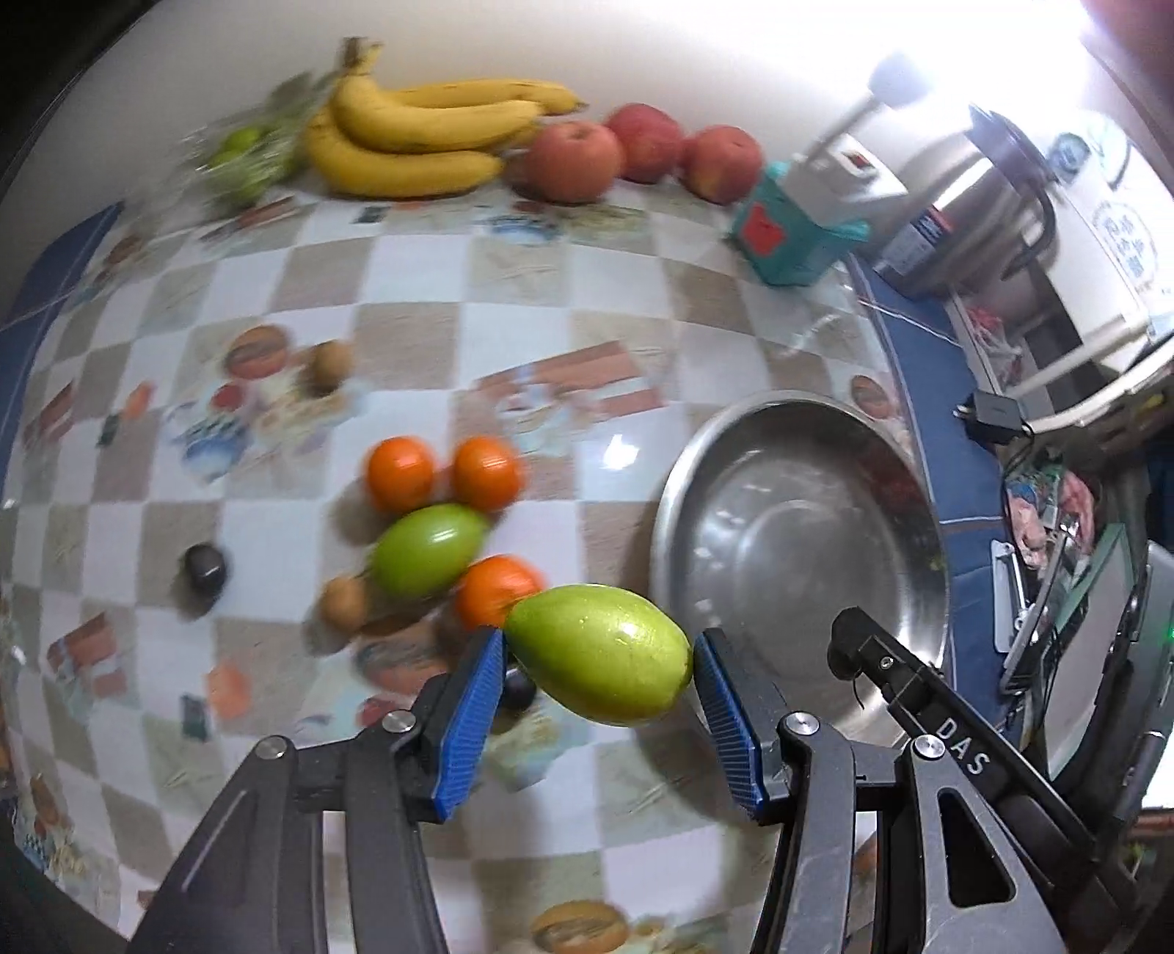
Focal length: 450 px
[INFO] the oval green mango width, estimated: 5 cm.
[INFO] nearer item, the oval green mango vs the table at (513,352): The oval green mango.
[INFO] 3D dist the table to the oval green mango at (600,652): 19 cm.
